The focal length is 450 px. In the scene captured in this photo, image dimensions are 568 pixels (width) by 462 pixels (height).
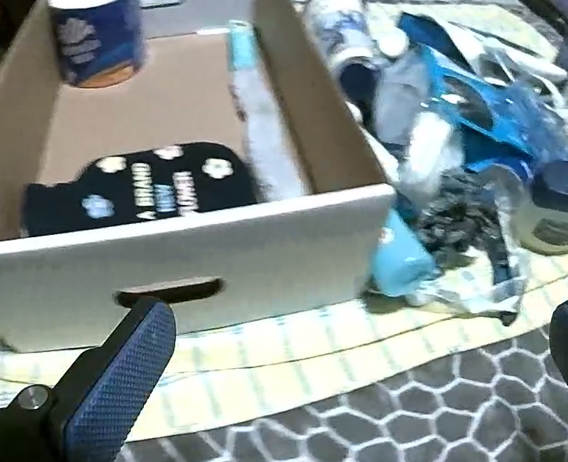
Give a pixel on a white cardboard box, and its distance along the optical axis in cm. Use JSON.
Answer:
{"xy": [162, 244], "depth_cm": 21.3}

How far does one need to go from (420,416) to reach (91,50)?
17.39 inches

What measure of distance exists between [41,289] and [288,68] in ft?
0.956

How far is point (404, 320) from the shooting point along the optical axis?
299mm

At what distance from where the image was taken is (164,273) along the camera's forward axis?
232 millimetres

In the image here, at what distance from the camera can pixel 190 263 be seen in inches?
9.06

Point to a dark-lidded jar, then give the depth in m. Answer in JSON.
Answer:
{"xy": [566, 207], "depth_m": 0.293}

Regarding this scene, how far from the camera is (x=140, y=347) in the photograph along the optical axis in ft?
0.328

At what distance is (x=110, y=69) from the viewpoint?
0.437m

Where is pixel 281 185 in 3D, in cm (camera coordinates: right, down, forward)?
(-0.2, -3.5, 34.4)

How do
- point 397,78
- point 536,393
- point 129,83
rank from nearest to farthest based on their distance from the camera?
1. point 536,393
2. point 397,78
3. point 129,83

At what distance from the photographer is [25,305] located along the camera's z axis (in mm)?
229

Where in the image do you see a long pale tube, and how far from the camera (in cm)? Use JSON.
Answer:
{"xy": [257, 98], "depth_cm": 41.0}

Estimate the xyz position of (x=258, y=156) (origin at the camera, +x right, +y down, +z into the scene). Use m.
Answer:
(-0.021, -0.060, 0.363)

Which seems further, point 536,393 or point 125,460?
point 536,393

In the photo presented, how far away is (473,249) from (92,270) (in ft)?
0.917

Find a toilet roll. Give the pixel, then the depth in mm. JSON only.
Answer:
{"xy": [98, 30], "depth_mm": 395}

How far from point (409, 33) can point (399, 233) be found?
0.262 m

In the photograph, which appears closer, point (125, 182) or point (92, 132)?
point (125, 182)

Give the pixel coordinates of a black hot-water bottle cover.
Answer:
[148,194]

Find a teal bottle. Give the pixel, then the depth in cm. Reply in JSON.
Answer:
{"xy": [402, 262], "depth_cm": 27.0}

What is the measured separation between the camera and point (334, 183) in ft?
1.047

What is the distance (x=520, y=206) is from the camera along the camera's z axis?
33.3cm
